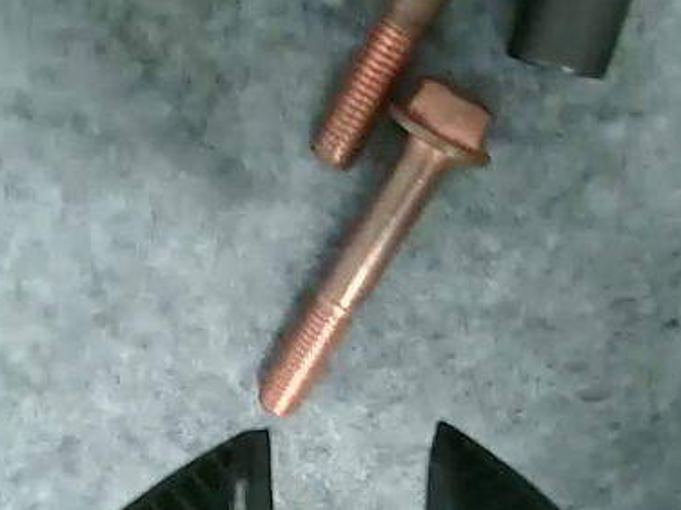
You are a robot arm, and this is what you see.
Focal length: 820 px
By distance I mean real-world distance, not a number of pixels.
Tell me how far it is between the point at 195,238 and the point at 549,240.
0.072 metres
Tell me how far it is between the point at 235,403 and the point at 149,402.
0.019 metres
Tell me how far it is between the point at 667,492 and the point at 567,452.
0.027 metres
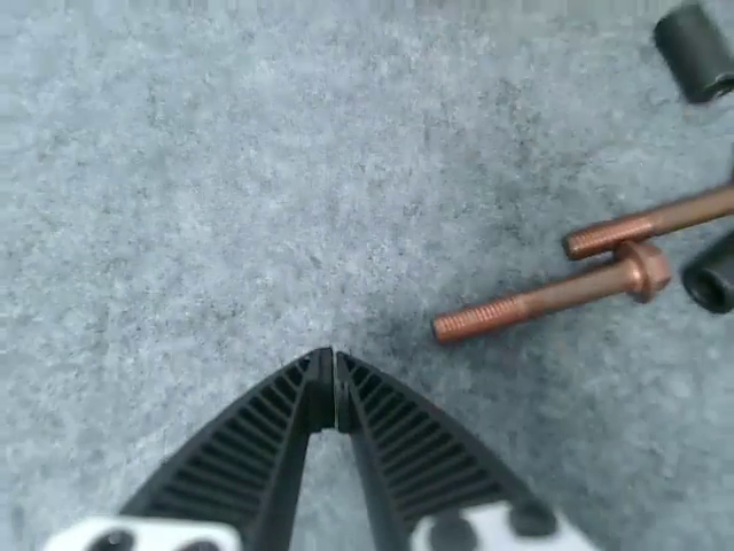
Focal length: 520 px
Tell me how far it is between the point at 207,520 and the point at 553,46.
0.204 metres
Tell me how far it is between the point at 403,239 and the point at 162,156.
0.096 metres
Tell me how far it is between the point at 532,315 and the point at 99,499.
0.147 metres
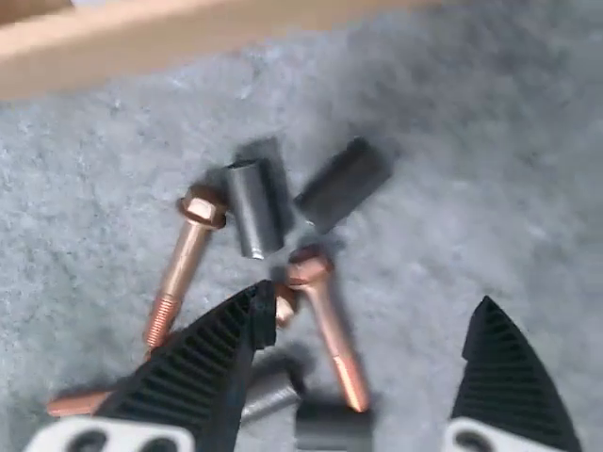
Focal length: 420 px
Tell me how far it is between the point at 191,118 and the point at 71,129.
0.048 metres
Tell me how far it is between the point at 546,231 and the point at 34,253.
0.208 metres
Tell me how far it is between the point at 197,338 and the point at 100,122.
0.106 metres
